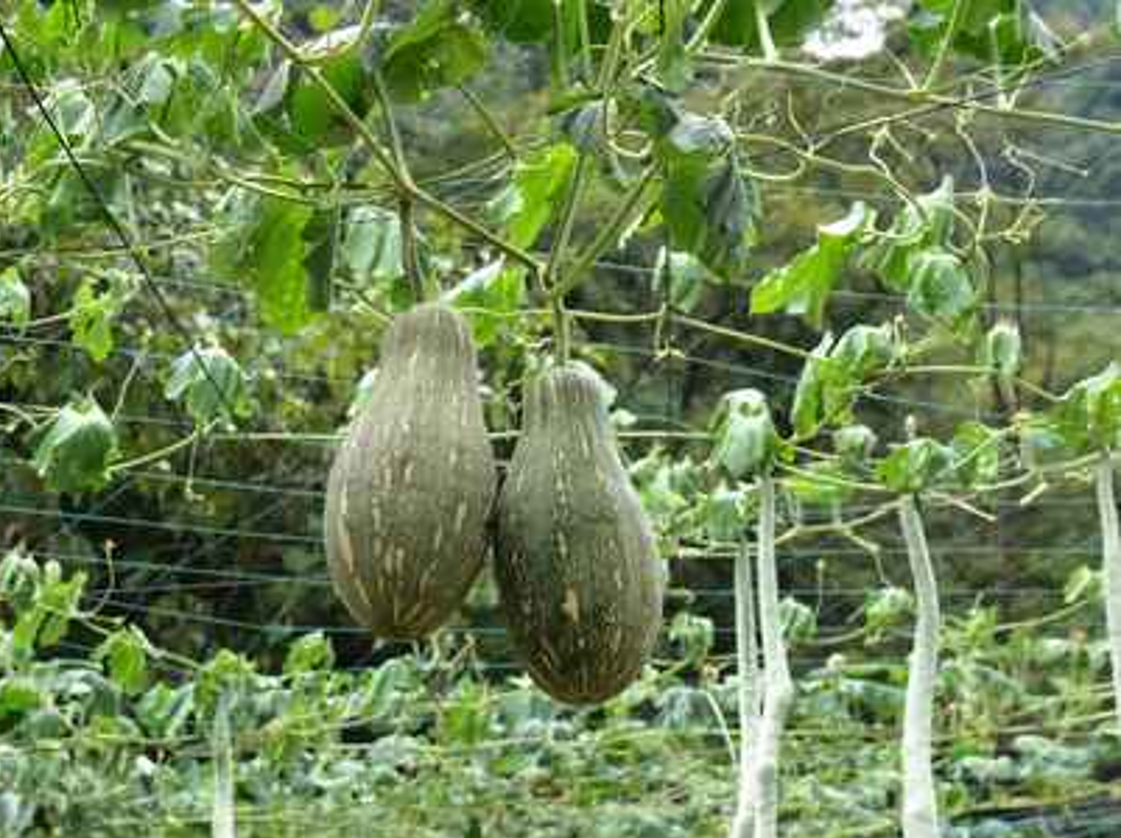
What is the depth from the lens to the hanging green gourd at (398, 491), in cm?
134.7
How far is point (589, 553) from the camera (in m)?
1.380
